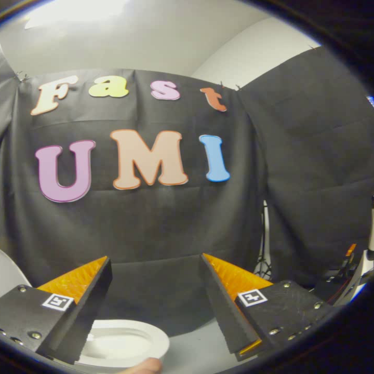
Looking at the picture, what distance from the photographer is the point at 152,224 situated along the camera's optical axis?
70.2 cm

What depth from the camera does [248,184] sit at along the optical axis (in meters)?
0.971

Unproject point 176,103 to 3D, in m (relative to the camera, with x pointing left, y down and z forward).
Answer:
(0.042, -0.581, 0.921)

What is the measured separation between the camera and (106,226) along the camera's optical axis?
2.078 feet

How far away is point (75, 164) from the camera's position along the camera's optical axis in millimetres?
636

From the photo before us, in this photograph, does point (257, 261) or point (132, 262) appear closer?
point (132, 262)

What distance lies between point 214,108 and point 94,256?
1220 millimetres

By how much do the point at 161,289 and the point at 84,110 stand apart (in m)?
1.088

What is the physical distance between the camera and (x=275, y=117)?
1071mm

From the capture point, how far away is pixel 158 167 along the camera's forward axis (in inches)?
30.07

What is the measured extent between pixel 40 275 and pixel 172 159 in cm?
91.2

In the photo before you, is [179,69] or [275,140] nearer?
[275,140]

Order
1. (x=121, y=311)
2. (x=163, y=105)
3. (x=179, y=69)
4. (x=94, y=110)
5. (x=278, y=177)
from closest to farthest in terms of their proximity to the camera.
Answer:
(x=121, y=311) < (x=94, y=110) < (x=163, y=105) < (x=278, y=177) < (x=179, y=69)

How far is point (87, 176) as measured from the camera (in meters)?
0.644

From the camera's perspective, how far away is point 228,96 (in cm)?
121.0

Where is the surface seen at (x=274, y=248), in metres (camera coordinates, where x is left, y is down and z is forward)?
(-0.590, 0.445, 0.943)

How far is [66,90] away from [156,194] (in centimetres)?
90.6
